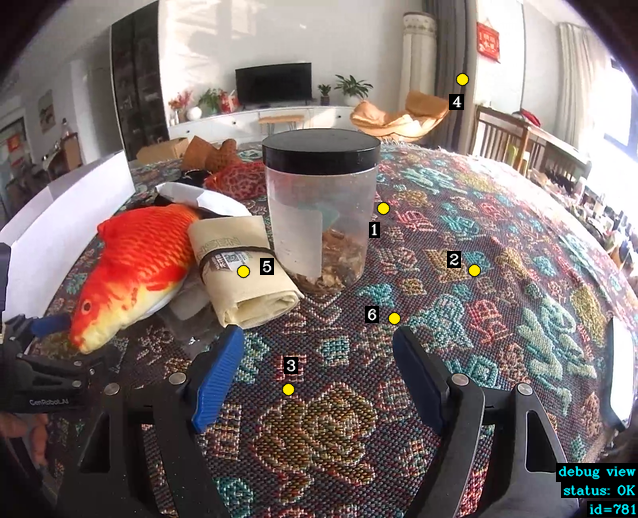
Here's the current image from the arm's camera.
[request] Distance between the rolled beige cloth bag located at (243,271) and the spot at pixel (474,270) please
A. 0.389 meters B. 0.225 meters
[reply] B. 0.225 meters
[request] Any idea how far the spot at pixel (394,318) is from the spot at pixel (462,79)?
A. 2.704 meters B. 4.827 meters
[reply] A. 2.704 meters
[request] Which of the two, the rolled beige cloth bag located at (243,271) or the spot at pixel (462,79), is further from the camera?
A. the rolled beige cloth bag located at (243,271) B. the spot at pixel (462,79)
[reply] B. the spot at pixel (462,79)
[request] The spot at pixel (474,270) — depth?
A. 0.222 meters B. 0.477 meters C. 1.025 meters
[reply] A. 0.222 meters
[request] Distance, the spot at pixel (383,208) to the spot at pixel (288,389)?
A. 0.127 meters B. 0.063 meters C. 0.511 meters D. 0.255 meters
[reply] D. 0.255 meters
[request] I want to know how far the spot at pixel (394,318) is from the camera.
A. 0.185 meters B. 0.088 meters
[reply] A. 0.185 meters
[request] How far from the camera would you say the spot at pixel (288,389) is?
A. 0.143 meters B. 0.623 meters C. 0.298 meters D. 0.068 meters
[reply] A. 0.143 meters
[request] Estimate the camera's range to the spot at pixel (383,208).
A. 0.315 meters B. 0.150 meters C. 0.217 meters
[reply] A. 0.315 meters
